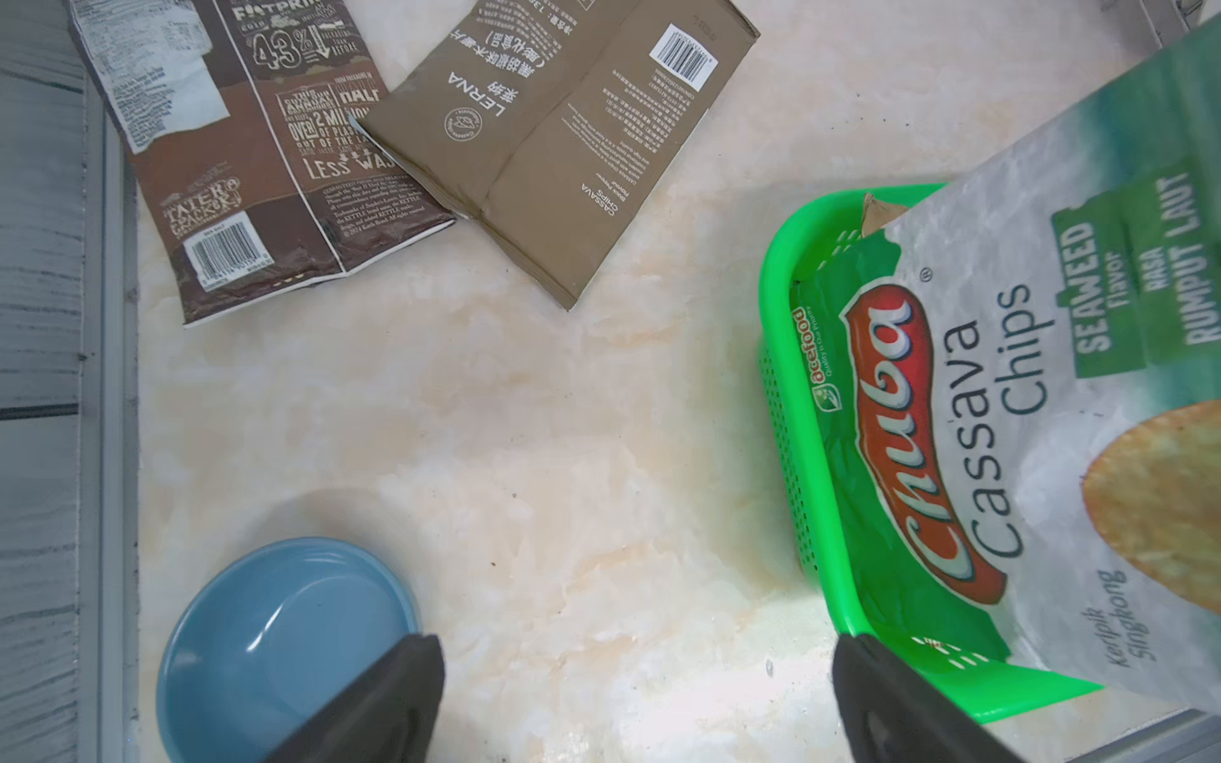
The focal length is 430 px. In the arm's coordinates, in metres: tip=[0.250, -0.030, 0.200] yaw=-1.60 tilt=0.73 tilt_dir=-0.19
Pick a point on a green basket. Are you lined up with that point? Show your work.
Green basket: pixel (994, 690)
Spot straight below the gripper: (583, 559)
Error right in the picture ~ 0.195 m
Error up in the picture ~ -0.051 m
Picture right, in the arm's axes = (cos(yaw), sin(yaw)) = (cos(-1.60), sin(-1.60)) = (-0.029, -1.000)
Picture up, in the arm's axes = (-sin(yaw), cos(yaw)) = (1.000, -0.029)
Move = error right * picture right + error up * picture up = 0.195 * (-0.029, -1.000) + (-0.051) * (1.000, -0.029) = (-0.057, -0.194) m
New position = tip + move = (0.250, -0.030) + (-0.057, -0.194) = (0.193, -0.224) m
Distance to move = sqrt((-0.057)**2 + (-0.194)**2) = 0.202 m
Lined up (within 0.02 m)? 0.202 >= 0.02, so no
